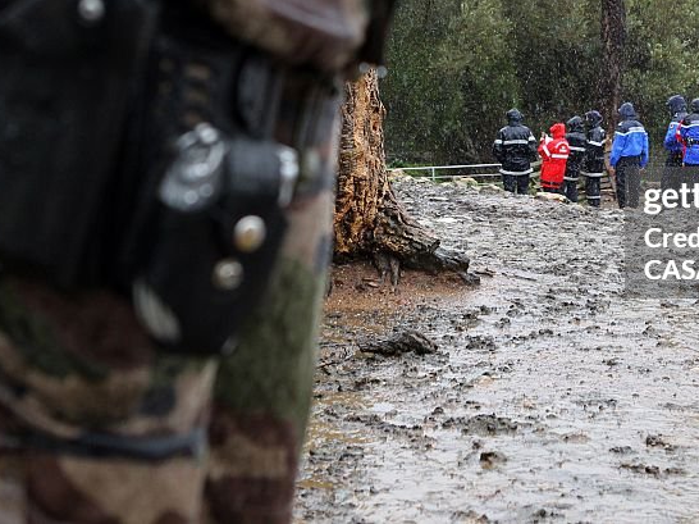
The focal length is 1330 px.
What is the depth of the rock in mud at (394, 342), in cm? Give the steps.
Edges: (358, 348), (436, 344)
True size ≈ 34.4 cm
Size in pixels = √((436 - 358)² + (348 - 344)²) = 78 px
Distance = focal length × true size / size in pixels = 1330 × 34.4 / 78 = 586.6 cm
